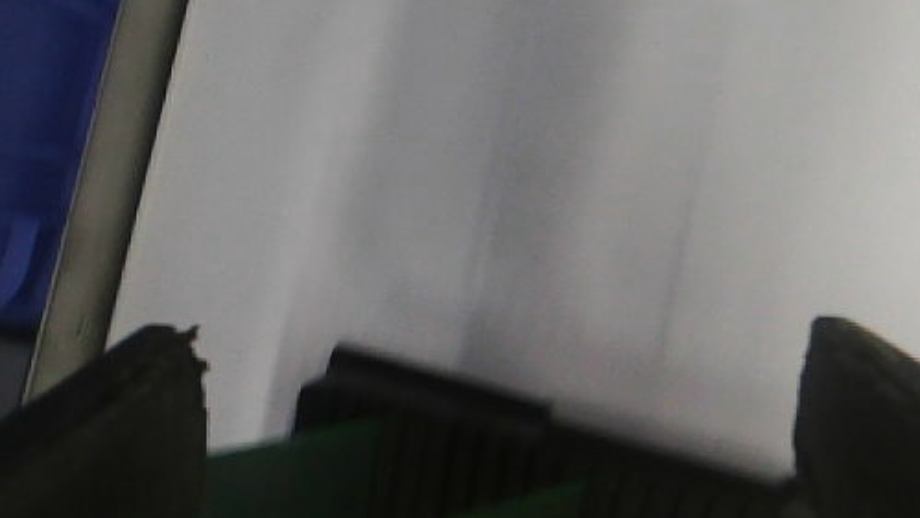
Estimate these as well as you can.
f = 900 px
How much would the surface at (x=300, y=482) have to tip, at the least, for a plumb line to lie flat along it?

19 deg

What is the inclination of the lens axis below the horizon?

69 deg

